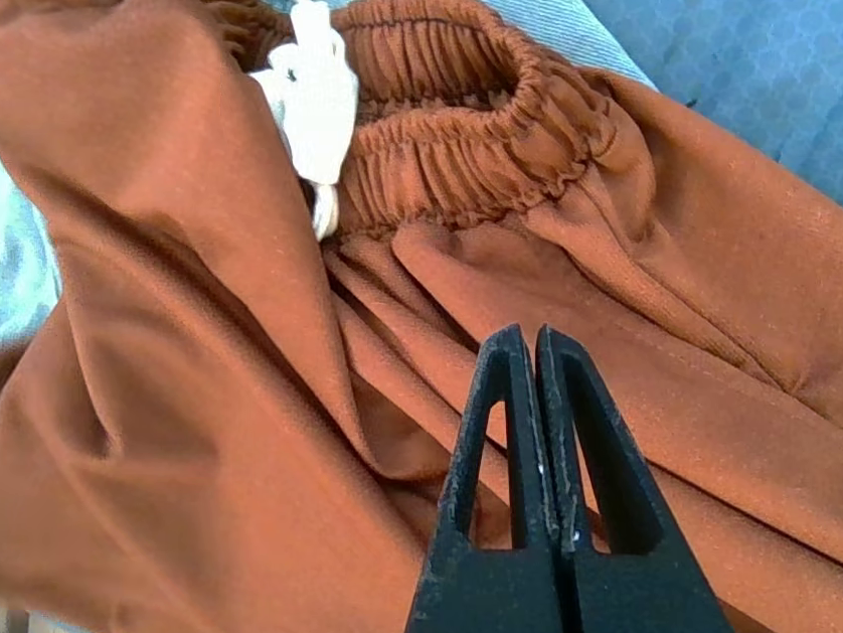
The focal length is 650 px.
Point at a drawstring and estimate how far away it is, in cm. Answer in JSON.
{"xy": [308, 81], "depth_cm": 18.8}
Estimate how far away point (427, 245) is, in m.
0.191
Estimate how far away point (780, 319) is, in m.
0.173
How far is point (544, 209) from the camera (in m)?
0.187
